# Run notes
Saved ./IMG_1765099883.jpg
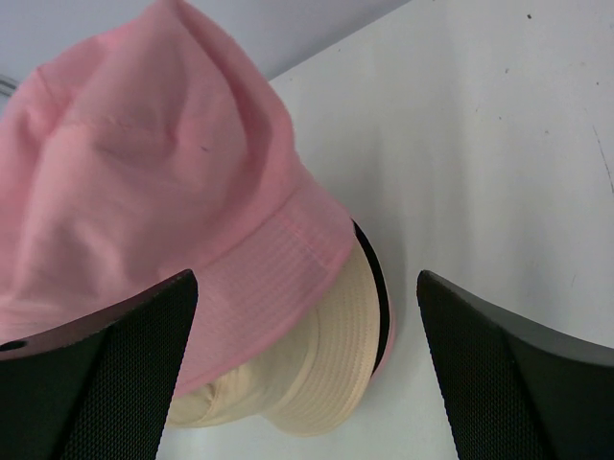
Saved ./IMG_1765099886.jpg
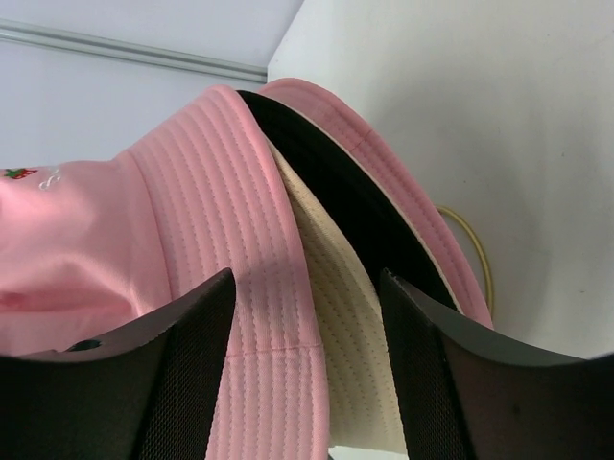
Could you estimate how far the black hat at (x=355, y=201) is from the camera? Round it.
16 cm
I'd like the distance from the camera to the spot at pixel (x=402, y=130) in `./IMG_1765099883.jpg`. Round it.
48 cm
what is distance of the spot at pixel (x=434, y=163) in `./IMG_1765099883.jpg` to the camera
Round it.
44 cm
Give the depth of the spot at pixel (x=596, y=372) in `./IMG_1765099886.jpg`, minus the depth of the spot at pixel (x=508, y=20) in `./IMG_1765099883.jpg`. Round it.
-39 cm
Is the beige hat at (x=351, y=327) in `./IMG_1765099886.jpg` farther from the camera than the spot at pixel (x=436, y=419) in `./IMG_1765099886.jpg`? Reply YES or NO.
YES
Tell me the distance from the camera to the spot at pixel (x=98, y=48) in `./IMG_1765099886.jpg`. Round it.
76 cm
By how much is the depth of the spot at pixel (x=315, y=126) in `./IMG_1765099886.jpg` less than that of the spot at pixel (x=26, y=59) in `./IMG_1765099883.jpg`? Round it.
54 cm
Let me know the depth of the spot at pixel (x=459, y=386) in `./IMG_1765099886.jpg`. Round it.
7 cm
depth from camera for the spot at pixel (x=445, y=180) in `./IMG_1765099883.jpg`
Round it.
43 cm
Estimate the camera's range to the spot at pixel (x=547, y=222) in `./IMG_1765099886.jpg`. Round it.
22 cm
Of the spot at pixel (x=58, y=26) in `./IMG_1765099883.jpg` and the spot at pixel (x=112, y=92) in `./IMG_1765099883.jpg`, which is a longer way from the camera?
the spot at pixel (x=58, y=26) in `./IMG_1765099883.jpg`
